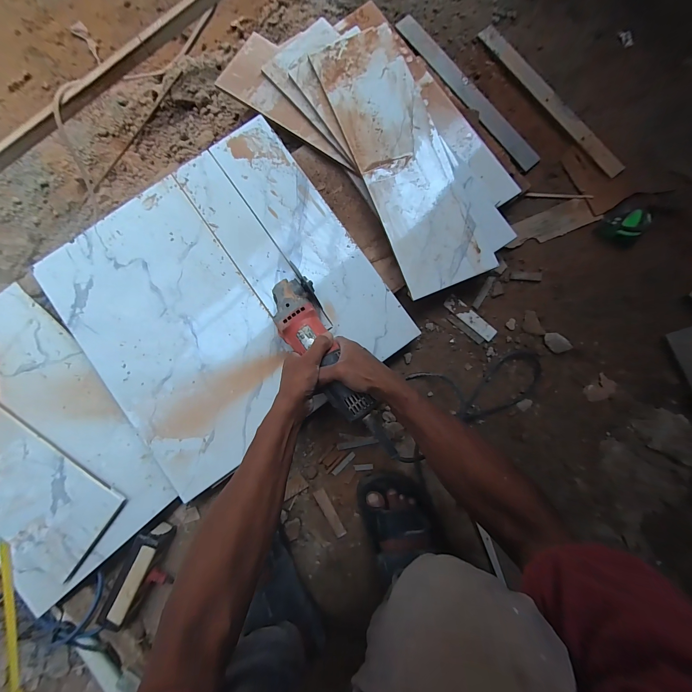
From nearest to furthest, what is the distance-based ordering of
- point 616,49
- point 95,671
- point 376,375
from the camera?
point 376,375 < point 95,671 < point 616,49

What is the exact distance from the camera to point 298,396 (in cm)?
38.5

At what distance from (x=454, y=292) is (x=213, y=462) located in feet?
1.73

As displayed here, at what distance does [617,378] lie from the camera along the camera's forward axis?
1.851 ft

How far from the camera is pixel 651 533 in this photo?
1.676 ft

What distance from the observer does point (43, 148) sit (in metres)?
0.74

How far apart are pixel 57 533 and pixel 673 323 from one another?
1148 mm

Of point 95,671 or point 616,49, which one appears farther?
point 616,49

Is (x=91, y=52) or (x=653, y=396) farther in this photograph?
(x=91, y=52)

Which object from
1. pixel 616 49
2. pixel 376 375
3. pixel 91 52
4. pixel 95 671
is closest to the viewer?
pixel 376 375

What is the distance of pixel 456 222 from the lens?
1.674 feet

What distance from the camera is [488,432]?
53.2cm

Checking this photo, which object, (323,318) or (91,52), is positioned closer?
(323,318)

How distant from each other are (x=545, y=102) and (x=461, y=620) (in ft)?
2.75

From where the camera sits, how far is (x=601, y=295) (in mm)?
568

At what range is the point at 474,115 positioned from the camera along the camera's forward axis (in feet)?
1.93

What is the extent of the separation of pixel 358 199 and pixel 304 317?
284mm

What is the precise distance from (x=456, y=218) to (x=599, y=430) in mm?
462

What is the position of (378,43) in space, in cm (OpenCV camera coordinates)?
(5.9, -55.8, 54.6)

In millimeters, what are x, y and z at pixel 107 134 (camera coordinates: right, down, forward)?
(-584, -519, 726)

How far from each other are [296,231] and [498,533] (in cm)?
52.2

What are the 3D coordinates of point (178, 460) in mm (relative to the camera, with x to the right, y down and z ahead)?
(-285, 196, 505)

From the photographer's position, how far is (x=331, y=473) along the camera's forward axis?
53.6cm
